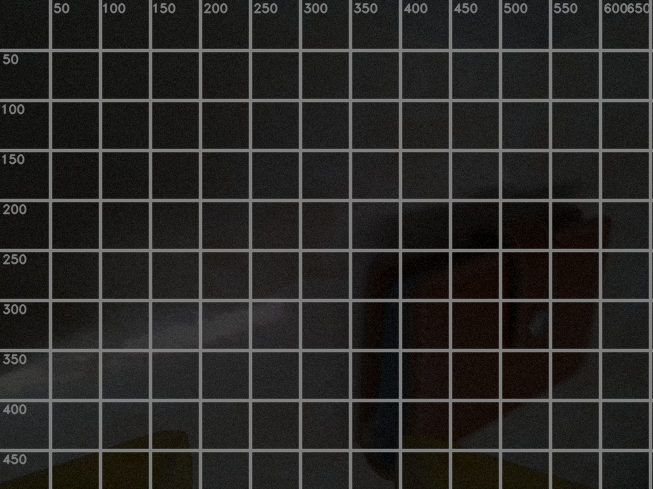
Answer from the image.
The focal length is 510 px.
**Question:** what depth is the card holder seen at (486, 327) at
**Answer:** 160 mm

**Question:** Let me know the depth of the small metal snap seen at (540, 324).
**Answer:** 170 mm

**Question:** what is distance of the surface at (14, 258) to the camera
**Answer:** 93 mm

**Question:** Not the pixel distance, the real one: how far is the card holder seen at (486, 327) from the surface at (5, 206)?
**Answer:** 133 mm

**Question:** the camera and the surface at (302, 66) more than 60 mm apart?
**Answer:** yes

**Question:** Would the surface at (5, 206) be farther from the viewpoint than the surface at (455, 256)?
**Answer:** no

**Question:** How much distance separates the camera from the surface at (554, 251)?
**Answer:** 169 mm

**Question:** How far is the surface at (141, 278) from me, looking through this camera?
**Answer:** 110 mm

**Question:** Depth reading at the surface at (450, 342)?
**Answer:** 151 mm

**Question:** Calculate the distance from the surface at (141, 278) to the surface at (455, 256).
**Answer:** 91 mm

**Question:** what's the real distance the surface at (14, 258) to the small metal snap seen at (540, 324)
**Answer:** 153 mm

